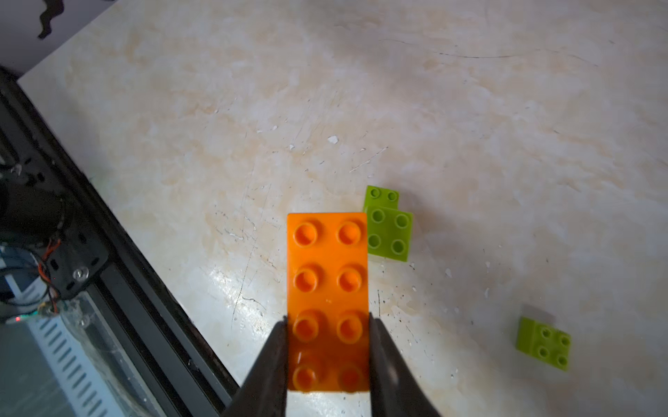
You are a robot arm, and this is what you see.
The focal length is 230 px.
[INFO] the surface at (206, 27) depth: 36.6 cm
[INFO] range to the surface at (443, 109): 30.4 cm
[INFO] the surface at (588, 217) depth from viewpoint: 26.1 cm
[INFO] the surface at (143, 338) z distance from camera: 26.0 cm
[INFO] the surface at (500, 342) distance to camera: 23.7 cm
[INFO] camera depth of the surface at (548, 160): 27.9 cm
